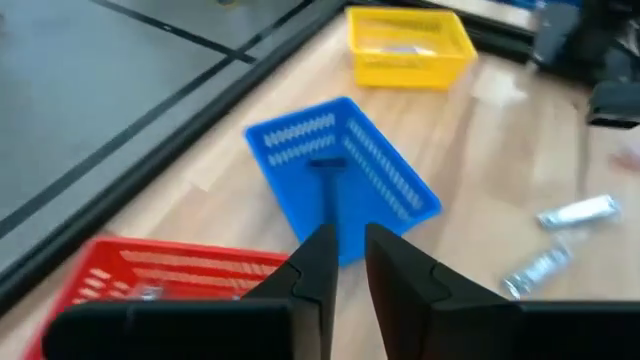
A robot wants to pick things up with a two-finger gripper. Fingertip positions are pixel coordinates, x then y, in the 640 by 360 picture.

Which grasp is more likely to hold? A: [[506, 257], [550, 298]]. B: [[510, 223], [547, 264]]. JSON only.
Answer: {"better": "A", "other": "finger_hits_object"}

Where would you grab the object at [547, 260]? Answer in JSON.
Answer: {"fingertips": [[521, 259], [547, 289]]}

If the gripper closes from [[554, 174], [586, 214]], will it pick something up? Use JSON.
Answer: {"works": false, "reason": "finger_hits_object"}

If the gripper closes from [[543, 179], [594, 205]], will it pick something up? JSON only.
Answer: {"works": false, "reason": "finger_hits_object"}

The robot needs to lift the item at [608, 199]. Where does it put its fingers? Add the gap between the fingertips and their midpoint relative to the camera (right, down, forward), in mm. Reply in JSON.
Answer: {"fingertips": [[562, 200], [588, 232]], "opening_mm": 38, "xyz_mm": [250, 32, 317]}

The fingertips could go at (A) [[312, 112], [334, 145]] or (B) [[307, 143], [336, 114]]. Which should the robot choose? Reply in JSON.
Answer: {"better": "A", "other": "slips"}

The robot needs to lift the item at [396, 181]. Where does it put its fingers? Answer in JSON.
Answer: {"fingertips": [[269, 235], [299, 204]]}

